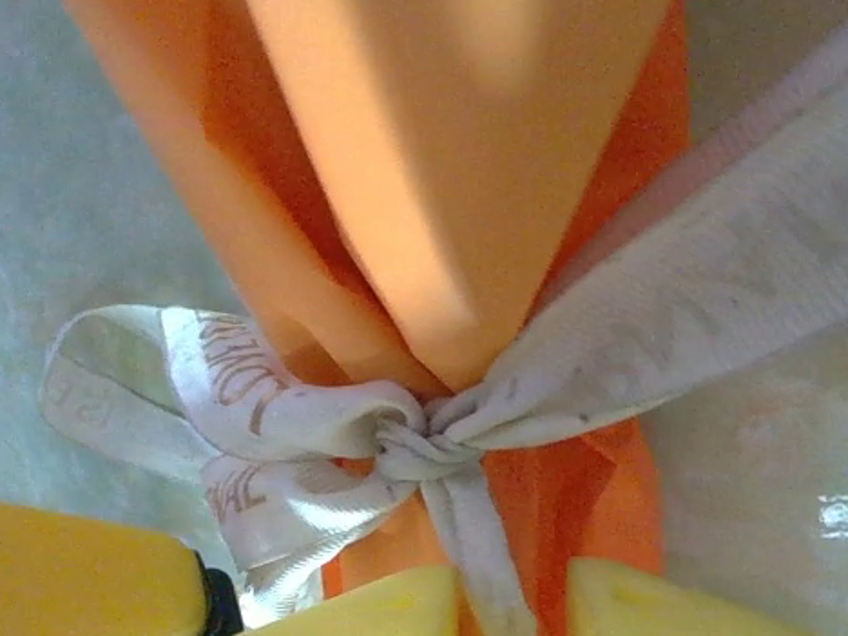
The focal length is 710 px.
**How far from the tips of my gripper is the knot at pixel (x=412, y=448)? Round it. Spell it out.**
one inch

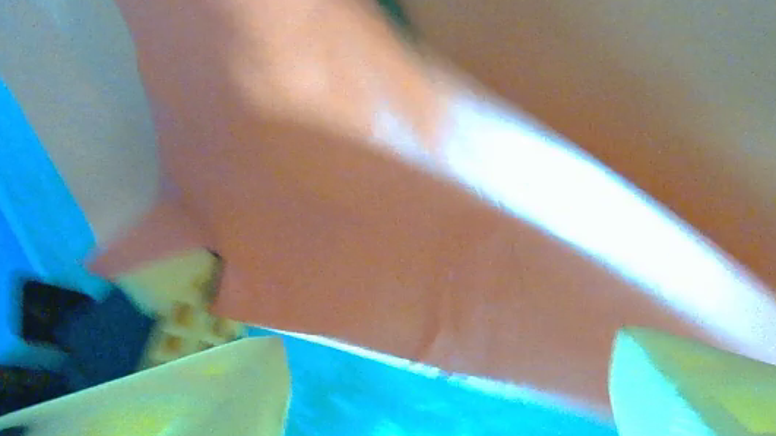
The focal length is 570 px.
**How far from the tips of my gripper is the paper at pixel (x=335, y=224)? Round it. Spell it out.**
six inches

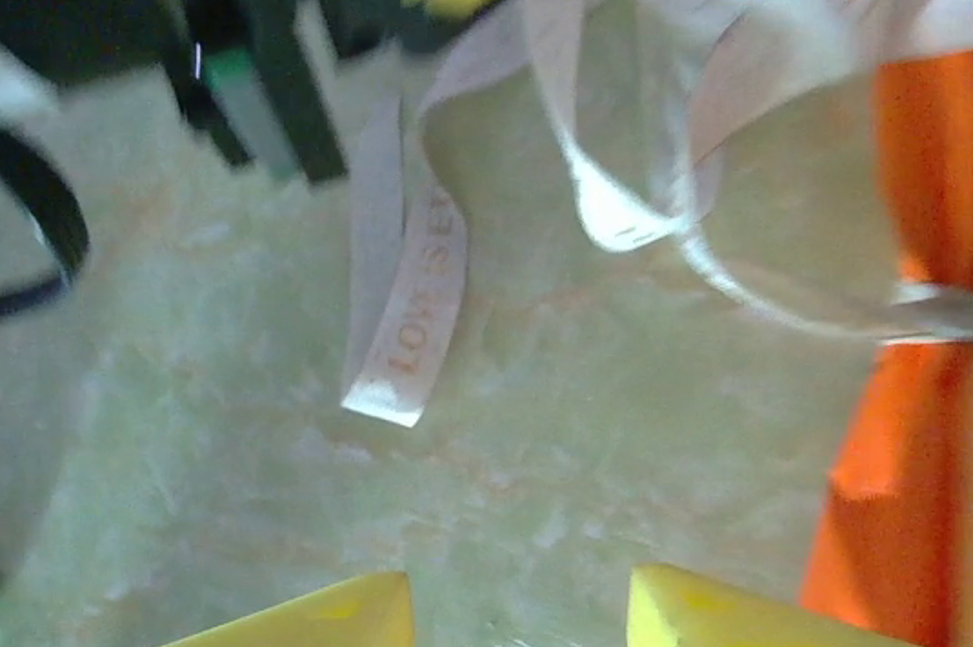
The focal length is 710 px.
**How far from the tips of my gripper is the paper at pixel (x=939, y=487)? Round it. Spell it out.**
three inches

